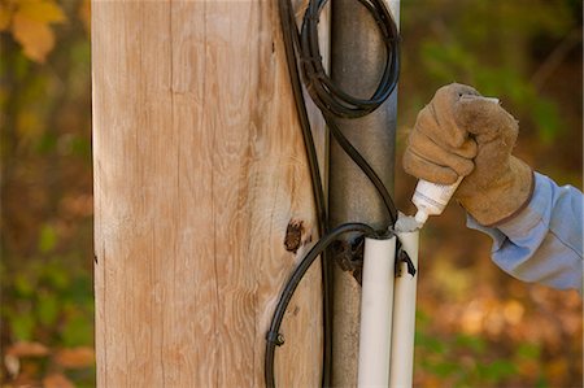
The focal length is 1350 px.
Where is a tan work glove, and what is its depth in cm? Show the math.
Pixel: (470, 153)
Endpoints: (431, 101), (517, 212)
Span in pixels = sqrt((517 - 431)^2 + (212 - 101)^2) = 140 px
True span ≈ 16.3 cm
Depth = focal length * true span / span in pixels = 1350 * 16.3 / 140 = 157.2 cm
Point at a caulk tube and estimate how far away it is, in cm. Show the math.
Pixel: (436, 191)
Endpoints: (418, 222), (487, 97)
Span in pixels = sqrt((487 - 418)^2 + (222 - 97)^2) = 143 px
True span ≈ 16.8 cm
Depth = focal length * true span / span in pixels = 1350 * 16.8 / 143 = 158.6 cm
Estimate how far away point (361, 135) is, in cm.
157.4
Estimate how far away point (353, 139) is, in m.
1.575
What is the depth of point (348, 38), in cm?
155.8
